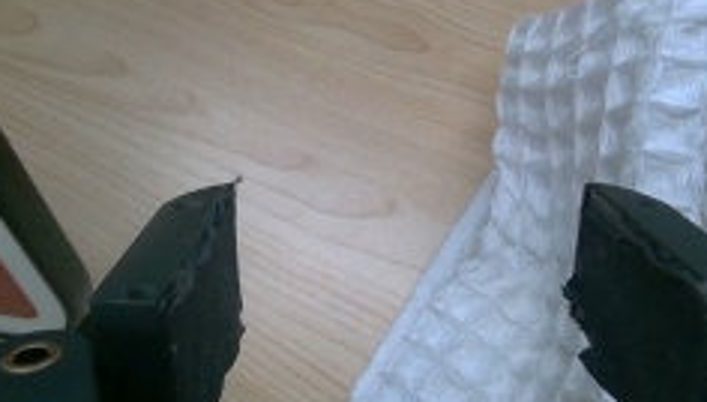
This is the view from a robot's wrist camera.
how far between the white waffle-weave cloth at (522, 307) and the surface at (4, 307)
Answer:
approx. 146mm
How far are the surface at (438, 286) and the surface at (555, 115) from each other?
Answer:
approx. 58mm
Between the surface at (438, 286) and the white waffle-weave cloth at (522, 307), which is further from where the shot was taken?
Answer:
the surface at (438, 286)
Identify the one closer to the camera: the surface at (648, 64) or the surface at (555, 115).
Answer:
the surface at (648, 64)
